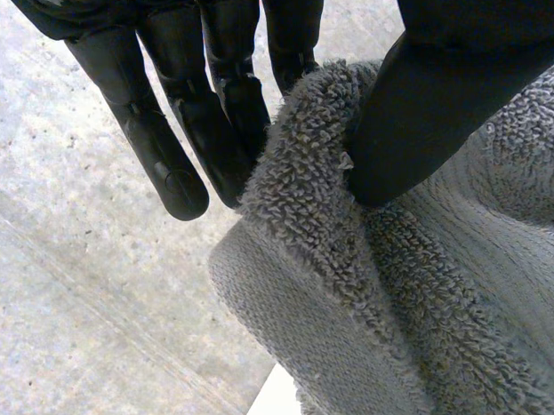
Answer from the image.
Input: Depth to pixel (177, 256), please. Answer in centimetres.
Output: 66.4
Input: Looking at this photo, what's the depth of pixel (127, 178) (centimetres)?
Output: 67.0
Input: Pixel (35, 222) is how far from the camera (centimetres)?
Output: 57.6
Input: Distance of pixel (260, 406) from the lens (centimetres)?
Output: 60.6
Input: Where along the depth axis is pixel (157, 324), counting from the camera (centimetres)?
Output: 60.9
Input: Work out how far pixel (192, 305) is from the camera's viewpoint. Answer in centimetres.
Output: 64.7
